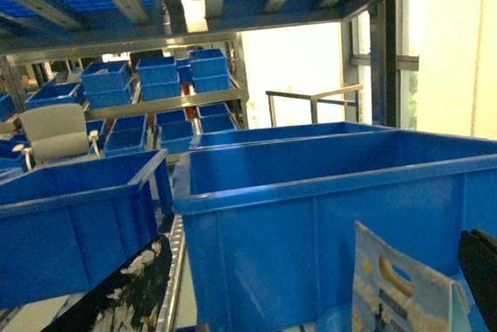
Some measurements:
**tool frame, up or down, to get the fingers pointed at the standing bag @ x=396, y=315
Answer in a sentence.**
In gripper coordinates, pointing straight at the standing bag @ x=396, y=315 requires the gripper to move down.

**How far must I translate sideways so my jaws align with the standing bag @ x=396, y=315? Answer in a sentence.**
Compared with the fingertips, the standing bag @ x=396, y=315 sits off to the side by 7.4 cm to the right.

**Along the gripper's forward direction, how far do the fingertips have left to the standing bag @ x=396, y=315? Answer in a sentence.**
For the fingertips to be even with the standing bag @ x=396, y=315, the arm must advance 9.4 cm.

